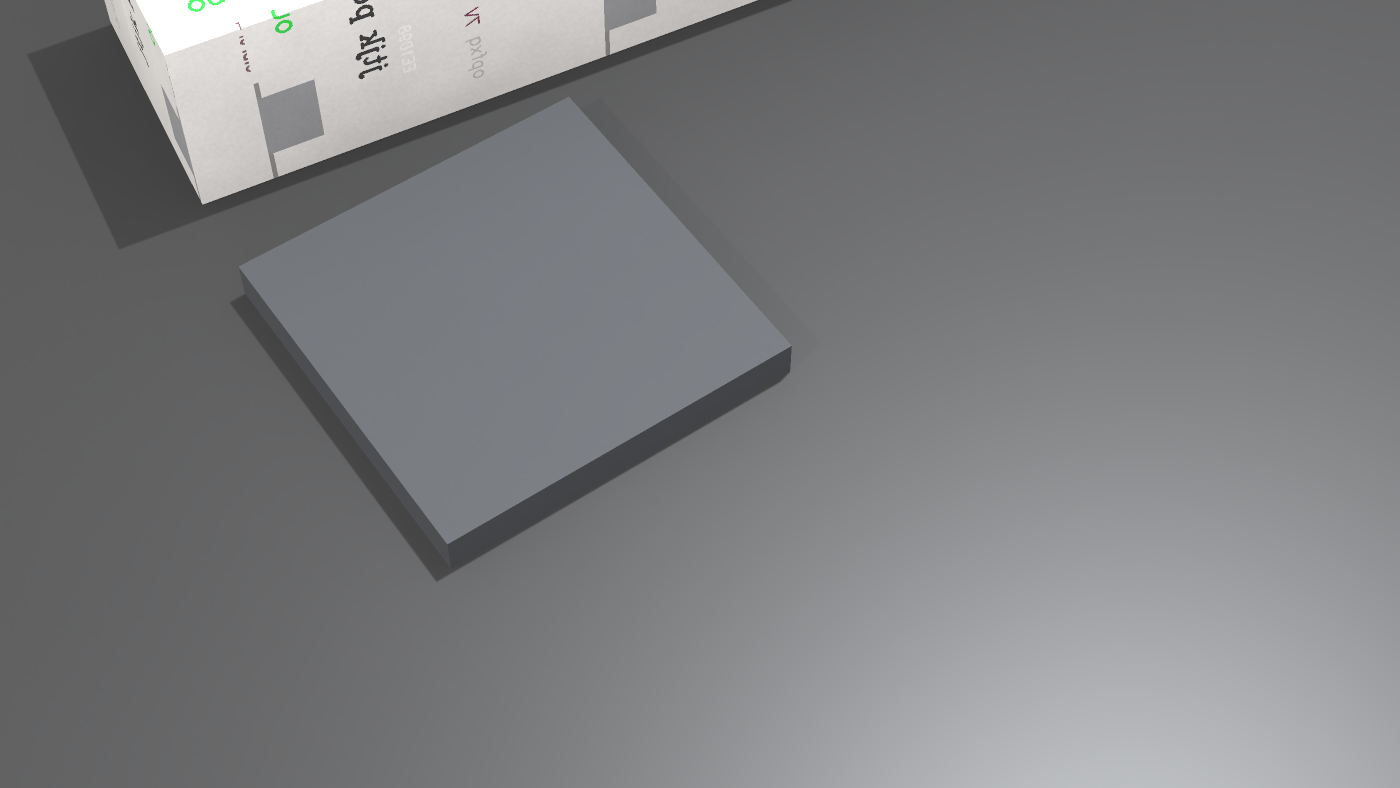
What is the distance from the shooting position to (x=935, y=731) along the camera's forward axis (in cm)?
35.7

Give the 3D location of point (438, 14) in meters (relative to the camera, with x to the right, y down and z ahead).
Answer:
(-0.044, -0.064, 0.404)

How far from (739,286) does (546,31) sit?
5.8cm

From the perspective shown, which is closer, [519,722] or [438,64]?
[519,722]

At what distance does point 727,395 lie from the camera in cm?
38.7

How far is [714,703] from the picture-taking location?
0.359m

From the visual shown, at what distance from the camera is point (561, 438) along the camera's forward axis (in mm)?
377

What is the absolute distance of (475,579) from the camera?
0.371 m

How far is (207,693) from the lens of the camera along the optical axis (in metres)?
0.360

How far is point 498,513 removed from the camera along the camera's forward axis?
14.54 inches

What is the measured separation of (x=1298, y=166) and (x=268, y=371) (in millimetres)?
180

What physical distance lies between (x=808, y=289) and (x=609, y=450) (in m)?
0.050

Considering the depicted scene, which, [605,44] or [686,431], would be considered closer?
[686,431]

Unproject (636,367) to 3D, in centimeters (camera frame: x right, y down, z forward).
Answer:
(-1.0, -0.4, 38.5)

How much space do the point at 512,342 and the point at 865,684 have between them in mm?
80

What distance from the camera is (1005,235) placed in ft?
1.347

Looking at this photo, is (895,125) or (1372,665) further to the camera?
(895,125)
